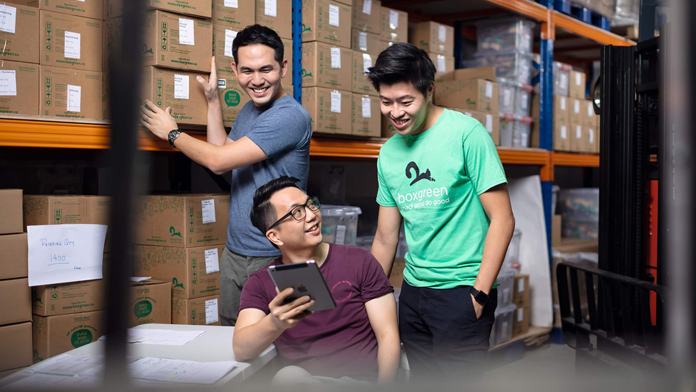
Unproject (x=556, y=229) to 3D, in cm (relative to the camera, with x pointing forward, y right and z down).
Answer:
(458, 176, 29)

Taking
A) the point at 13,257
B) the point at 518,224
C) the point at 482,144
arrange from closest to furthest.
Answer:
the point at 482,144
the point at 13,257
the point at 518,224

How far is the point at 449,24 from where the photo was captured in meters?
4.64

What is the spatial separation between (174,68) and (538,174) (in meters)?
4.16

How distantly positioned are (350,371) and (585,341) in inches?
61.3

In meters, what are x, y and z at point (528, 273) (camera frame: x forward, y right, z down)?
(4.34, 1.44, 0.61)

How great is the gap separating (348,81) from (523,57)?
1949 millimetres

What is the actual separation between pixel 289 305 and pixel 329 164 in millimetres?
3045

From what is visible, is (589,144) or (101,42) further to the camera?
(589,144)

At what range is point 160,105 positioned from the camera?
2.26 meters

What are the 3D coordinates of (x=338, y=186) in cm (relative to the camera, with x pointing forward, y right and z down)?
(419, -7, -8)

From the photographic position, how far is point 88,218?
2223mm

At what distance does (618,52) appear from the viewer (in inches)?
111

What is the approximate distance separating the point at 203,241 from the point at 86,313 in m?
0.56

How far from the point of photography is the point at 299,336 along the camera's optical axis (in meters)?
1.70

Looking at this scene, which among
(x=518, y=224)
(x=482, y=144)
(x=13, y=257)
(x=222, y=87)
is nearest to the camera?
(x=482, y=144)

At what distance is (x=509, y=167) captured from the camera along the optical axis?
576 cm

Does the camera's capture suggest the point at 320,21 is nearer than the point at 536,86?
Yes

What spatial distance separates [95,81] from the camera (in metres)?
2.20

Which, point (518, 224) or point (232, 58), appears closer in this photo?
point (232, 58)

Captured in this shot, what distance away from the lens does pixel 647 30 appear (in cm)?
282

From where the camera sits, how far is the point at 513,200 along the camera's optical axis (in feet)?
14.6

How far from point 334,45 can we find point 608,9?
3246 mm
